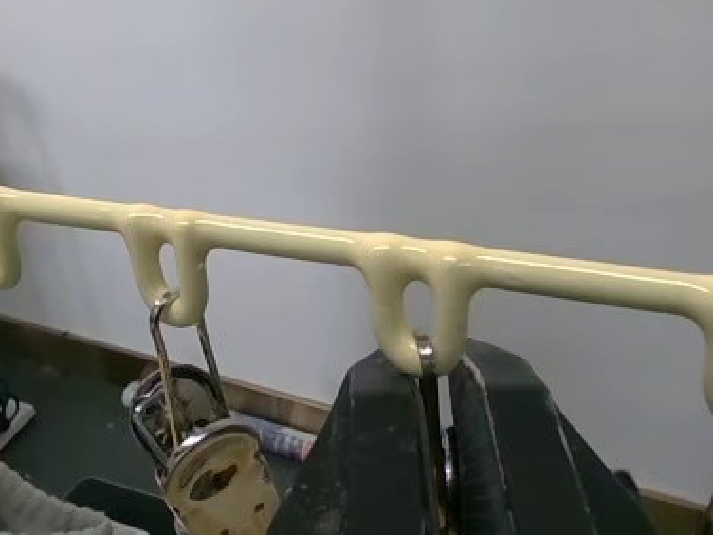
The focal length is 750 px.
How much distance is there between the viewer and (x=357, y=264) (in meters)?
0.099

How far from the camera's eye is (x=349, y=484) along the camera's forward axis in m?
0.068

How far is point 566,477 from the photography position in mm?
68

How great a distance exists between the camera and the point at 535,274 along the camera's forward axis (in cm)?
9.1

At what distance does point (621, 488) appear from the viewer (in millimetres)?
68
